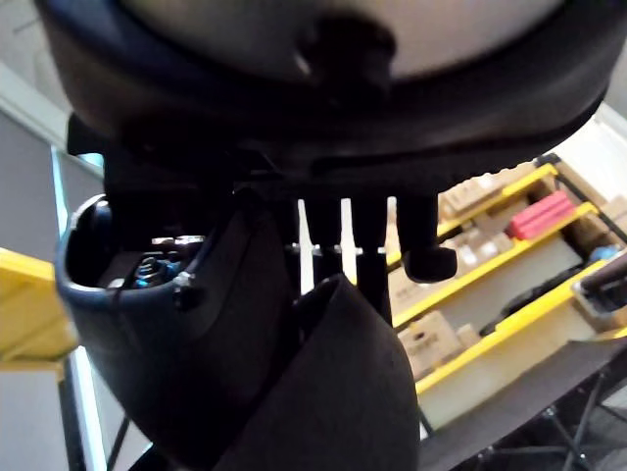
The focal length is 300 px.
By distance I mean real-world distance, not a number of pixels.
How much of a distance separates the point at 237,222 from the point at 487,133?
55mm

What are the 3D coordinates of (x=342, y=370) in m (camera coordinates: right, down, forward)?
(0.006, 0.033, 0.075)

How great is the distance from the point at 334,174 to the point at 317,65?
0.082 ft

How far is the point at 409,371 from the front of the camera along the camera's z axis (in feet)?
0.334

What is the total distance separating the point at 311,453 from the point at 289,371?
1.8 centimetres

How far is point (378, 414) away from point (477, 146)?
0.073 m

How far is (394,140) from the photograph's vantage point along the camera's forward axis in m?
0.061

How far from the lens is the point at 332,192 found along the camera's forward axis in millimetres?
81

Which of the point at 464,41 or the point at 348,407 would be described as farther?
the point at 348,407

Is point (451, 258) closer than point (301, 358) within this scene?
No

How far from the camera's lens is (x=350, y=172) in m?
0.070

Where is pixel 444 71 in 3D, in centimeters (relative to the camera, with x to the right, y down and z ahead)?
(2.2, -2.9, 5.1)

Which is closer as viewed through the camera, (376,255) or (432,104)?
(432,104)

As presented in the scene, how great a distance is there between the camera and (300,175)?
0.069 meters

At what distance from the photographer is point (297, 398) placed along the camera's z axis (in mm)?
64

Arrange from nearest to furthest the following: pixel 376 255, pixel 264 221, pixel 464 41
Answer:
pixel 464 41 < pixel 264 221 < pixel 376 255

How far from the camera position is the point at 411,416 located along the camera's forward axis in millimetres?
95

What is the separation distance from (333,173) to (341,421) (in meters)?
0.059

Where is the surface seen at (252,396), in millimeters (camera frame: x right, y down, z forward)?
(-14, 32, 62)

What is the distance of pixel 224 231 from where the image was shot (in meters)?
0.059

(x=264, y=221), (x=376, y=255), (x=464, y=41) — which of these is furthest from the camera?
(x=376, y=255)

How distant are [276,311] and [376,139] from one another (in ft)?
0.142

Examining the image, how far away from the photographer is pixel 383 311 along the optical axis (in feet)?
0.422
